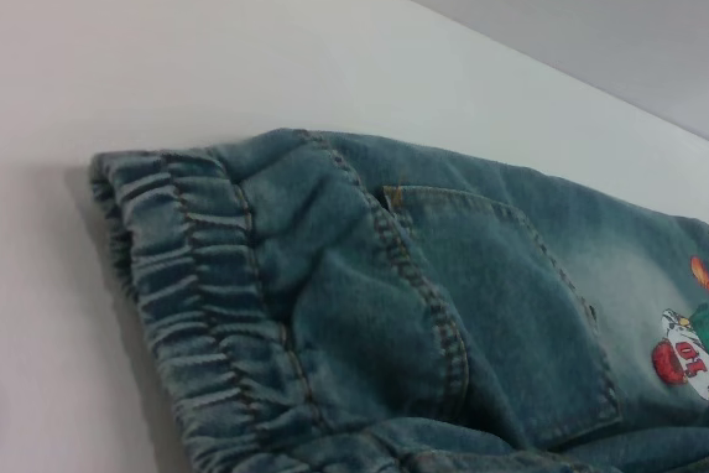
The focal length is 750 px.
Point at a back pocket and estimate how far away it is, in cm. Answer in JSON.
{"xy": [537, 365], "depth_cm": 34.9}
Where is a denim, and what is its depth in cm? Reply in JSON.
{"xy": [406, 338], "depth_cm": 26.6}
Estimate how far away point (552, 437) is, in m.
0.331
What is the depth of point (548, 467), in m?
0.246
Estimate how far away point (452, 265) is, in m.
0.343
